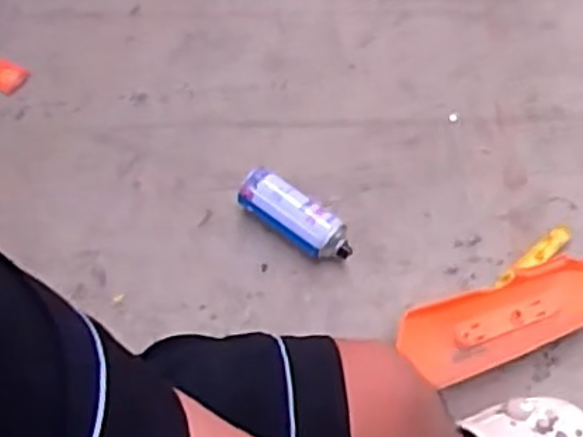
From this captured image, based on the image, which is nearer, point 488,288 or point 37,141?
point 488,288

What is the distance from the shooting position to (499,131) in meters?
1.317

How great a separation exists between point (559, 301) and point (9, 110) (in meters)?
0.899

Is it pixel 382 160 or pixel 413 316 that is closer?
pixel 413 316

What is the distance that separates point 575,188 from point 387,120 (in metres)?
0.313

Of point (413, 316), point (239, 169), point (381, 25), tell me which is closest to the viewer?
point (413, 316)

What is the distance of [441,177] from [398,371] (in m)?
0.727

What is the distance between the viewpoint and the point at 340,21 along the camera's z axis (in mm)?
1416

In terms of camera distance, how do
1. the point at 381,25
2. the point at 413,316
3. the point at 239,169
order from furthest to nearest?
the point at 381,25
the point at 239,169
the point at 413,316

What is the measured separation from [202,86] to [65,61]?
0.762 ft

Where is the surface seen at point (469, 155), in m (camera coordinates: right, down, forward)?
(0.282, -0.100, 1.291)

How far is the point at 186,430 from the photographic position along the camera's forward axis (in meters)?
0.309

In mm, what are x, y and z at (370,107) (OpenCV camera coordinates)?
(129, -182, 1343)

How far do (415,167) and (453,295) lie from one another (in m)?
0.243

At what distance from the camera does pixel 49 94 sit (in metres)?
1.334

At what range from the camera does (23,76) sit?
1.338 meters

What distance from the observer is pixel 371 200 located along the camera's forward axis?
4.166 feet

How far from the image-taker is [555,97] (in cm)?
135.3

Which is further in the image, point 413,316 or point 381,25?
point 381,25

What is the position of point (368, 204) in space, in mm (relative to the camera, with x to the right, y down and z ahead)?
(120, -22, 1267)

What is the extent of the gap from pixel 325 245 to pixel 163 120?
35.9 cm

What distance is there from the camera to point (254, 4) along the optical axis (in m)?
1.431

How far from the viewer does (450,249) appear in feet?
4.008
